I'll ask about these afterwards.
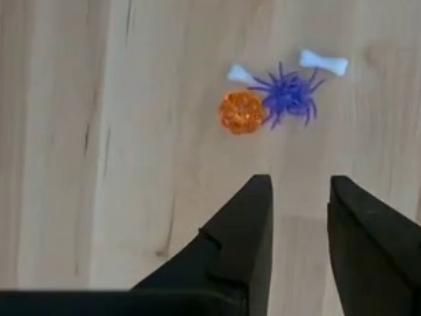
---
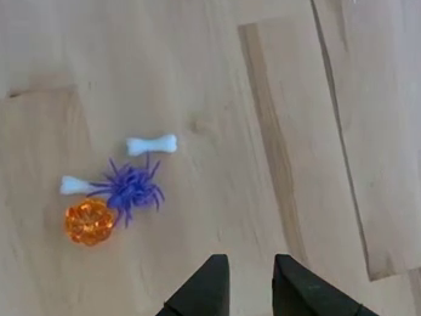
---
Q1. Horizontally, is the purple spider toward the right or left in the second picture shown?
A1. left

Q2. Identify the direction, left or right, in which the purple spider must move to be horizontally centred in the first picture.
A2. left

